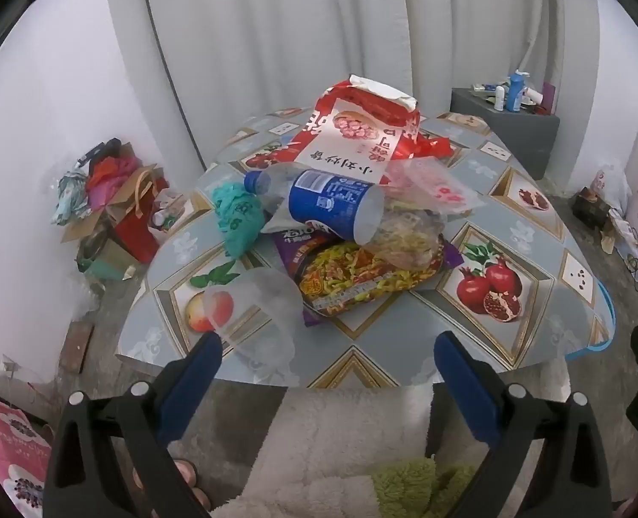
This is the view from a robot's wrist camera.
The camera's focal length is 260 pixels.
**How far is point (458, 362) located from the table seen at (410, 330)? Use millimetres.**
about 139 mm

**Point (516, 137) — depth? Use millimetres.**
about 801 mm

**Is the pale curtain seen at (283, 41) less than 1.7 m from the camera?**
yes

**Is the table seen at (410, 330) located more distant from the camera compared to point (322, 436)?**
yes

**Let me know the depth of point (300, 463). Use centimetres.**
about 17.4 cm

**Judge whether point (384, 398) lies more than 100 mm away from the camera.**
yes

